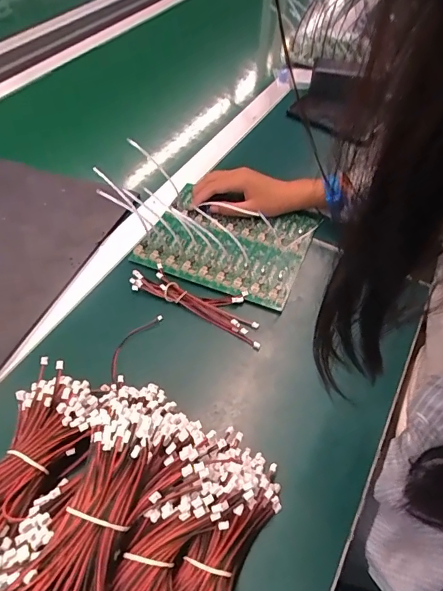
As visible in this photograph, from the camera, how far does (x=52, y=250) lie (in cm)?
53.5

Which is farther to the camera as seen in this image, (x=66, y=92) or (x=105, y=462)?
(x=66, y=92)

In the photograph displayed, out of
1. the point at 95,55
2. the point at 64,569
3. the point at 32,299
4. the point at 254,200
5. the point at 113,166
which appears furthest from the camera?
the point at 113,166

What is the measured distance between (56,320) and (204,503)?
266mm

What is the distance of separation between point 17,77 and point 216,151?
44.0cm

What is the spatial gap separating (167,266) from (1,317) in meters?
0.191

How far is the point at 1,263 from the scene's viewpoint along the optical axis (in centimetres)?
52.3

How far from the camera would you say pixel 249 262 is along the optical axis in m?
0.529

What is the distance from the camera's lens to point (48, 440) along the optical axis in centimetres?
35.0

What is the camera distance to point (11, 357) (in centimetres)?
44.2

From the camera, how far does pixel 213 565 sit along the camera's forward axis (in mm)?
307

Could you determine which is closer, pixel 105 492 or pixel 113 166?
pixel 105 492

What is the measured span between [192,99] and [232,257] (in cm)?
144.1

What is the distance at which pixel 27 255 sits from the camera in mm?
532

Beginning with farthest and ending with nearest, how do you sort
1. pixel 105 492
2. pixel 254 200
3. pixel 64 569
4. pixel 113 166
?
pixel 113 166 → pixel 254 200 → pixel 105 492 → pixel 64 569

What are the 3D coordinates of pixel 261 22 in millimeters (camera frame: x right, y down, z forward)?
(190, -1303, 2063)

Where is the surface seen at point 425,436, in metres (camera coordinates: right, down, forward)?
(0.164, 0.113, 0.346)

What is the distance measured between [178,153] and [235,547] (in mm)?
2127

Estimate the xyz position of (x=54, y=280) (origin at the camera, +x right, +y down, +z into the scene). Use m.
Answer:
(-0.196, -0.017, 0.506)

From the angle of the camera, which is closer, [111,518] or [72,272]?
[111,518]

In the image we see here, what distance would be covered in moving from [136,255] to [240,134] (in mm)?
325

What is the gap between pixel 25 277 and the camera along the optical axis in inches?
20.07

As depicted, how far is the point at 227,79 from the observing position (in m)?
2.043
